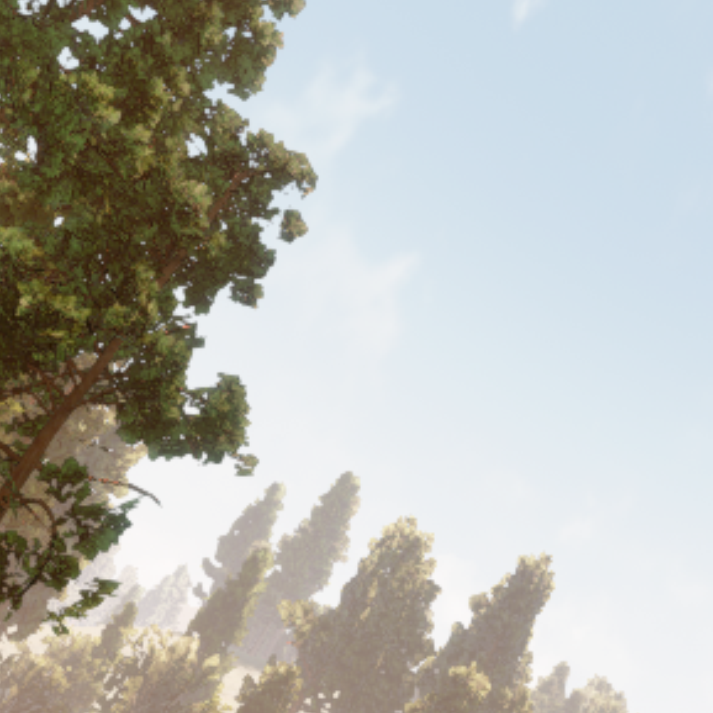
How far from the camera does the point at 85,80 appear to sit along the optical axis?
25.9 m

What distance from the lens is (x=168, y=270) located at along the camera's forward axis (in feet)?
101

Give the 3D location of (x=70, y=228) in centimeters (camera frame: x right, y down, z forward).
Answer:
(-868, -381, 2783)

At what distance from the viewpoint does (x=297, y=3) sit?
123 feet

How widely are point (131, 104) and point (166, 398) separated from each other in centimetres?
1058

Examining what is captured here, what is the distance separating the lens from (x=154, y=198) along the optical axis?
97.9 ft

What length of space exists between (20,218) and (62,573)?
2069 cm

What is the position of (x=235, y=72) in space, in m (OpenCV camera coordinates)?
(-4.55, -11.60, 36.23)

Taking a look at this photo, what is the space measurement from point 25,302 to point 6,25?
10639mm

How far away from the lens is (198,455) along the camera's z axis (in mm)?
28437

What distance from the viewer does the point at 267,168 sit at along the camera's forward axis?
33.5 m

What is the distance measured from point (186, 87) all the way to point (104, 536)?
1671 centimetres

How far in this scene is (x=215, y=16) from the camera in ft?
103

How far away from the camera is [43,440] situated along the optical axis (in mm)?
26770

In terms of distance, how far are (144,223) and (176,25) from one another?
25.9 feet

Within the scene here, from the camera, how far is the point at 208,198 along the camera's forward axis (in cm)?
2821

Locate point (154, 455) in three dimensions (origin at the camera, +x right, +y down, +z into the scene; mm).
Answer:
(-6641, 3632, 28750)

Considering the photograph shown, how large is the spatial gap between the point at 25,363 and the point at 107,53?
1129 cm
